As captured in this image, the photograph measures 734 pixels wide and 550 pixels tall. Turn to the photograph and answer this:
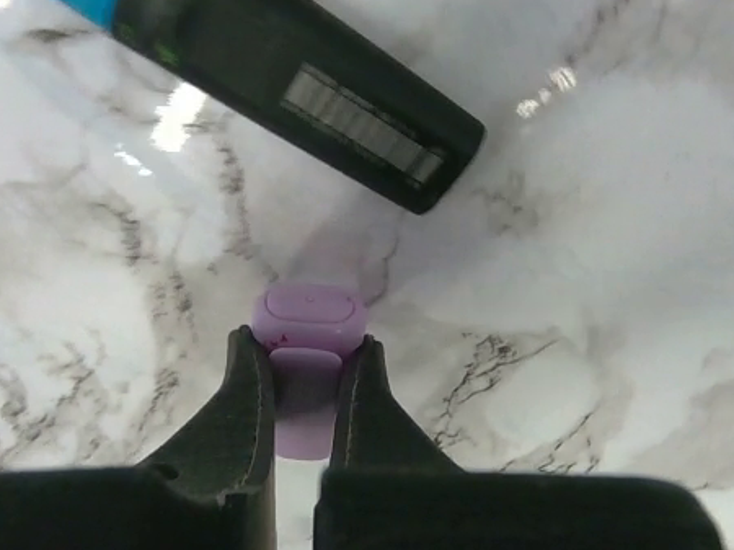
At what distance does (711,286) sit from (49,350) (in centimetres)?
18.0

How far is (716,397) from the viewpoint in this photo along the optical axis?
0.548ft

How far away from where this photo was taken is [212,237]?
15.9cm

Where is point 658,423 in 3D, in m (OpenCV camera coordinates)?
(0.078, 0.040, 0.174)

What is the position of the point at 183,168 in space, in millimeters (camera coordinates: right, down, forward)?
(-43, -25, 149)

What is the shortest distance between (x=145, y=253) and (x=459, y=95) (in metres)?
0.09

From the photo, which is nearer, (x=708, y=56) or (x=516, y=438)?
(x=708, y=56)

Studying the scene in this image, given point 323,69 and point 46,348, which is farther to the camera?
point 46,348

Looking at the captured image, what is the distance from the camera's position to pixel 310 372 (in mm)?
120

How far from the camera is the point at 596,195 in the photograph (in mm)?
141

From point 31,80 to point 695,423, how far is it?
186 millimetres

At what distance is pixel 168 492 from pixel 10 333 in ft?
0.58

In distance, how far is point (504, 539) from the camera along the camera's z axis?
3.2cm

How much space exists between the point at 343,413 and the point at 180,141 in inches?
3.12

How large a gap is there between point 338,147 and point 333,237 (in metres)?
0.03

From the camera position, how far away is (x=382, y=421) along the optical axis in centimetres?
9.4

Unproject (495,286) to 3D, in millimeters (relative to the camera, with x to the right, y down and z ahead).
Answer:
(31, 3, 157)

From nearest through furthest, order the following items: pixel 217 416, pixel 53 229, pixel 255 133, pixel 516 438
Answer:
pixel 217 416
pixel 255 133
pixel 53 229
pixel 516 438

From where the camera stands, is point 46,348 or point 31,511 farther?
point 46,348

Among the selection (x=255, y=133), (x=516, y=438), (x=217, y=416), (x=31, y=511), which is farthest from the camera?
(x=516, y=438)

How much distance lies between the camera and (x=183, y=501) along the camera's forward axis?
40 mm

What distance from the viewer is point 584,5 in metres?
0.12

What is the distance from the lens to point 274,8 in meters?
0.11
